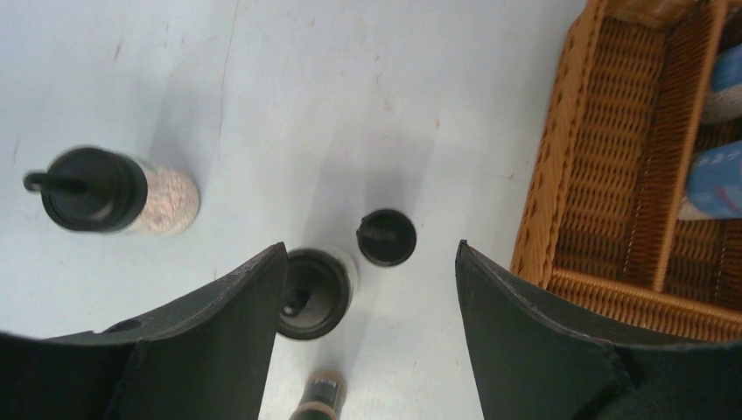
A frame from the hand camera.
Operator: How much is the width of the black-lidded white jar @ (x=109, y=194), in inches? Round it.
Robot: 2 in
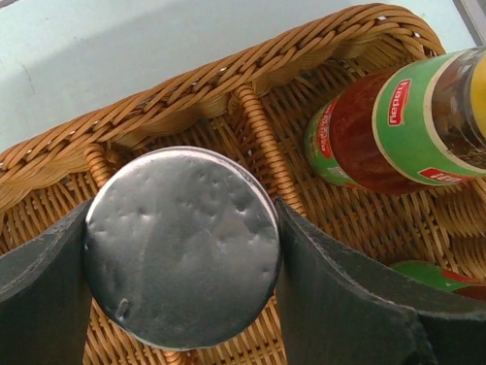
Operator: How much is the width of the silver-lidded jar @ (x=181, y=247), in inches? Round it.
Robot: 2 in
